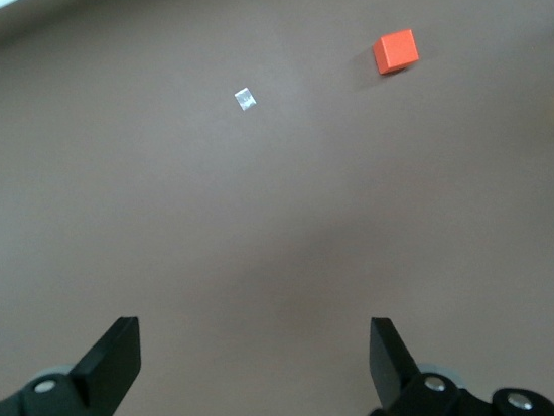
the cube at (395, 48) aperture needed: 6.3 centimetres
